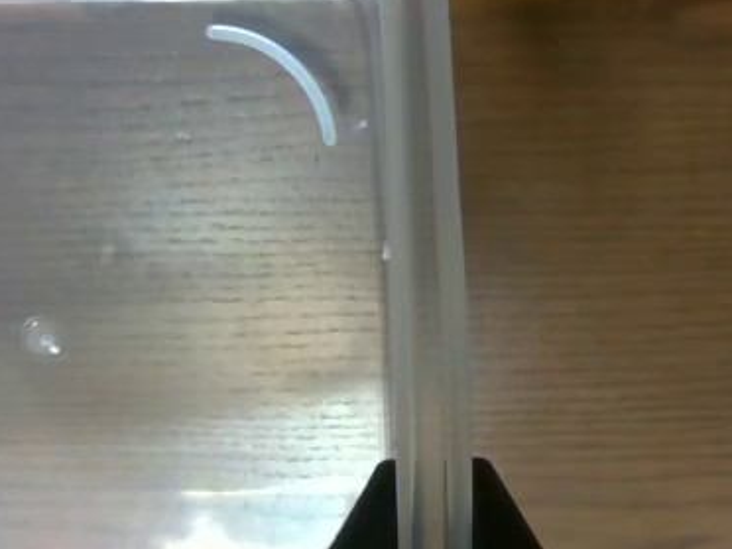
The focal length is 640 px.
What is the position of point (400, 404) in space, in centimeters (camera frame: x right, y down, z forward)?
(1.1, 4.0, 19.8)

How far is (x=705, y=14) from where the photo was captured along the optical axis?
144 millimetres

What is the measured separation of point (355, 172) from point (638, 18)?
3.08 inches

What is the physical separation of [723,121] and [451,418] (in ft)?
0.371

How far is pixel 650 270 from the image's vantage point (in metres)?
0.176

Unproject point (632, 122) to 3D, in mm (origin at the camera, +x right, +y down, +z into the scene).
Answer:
(68, -39, 157)

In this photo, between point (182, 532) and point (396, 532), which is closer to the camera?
point (396, 532)

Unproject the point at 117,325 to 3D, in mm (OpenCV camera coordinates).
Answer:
(-72, 15, 194)

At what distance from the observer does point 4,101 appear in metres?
0.164

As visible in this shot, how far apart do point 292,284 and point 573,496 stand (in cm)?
12.6

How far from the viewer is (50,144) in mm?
169

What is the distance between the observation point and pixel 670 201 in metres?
0.167

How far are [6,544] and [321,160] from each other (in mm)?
189

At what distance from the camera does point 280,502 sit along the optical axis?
0.226 meters

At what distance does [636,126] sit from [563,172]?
21 mm

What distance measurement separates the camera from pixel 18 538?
0.240 m

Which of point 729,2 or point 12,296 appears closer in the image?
point 729,2

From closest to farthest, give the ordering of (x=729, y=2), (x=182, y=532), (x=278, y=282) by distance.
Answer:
(x=729, y=2) < (x=278, y=282) < (x=182, y=532)

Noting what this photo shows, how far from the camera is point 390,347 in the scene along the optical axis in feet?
0.628

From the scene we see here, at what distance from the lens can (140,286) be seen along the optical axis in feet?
0.614

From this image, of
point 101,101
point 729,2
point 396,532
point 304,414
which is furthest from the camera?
point 304,414

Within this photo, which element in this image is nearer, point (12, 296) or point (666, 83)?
point (666, 83)

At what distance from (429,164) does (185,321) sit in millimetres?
85
